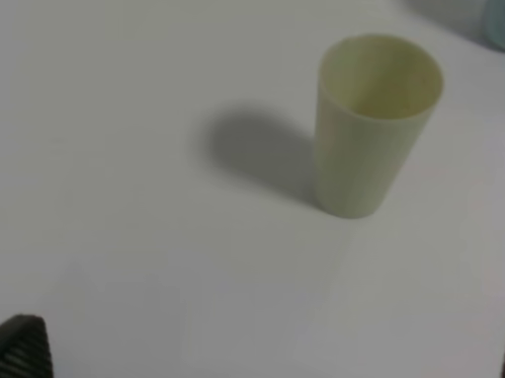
Input: From this photo, how wide is the pale tumbler in m?
Output: 0.057 m.
Input: I'm curious how long the pale tumbler is. [m]
Output: 0.110 m.
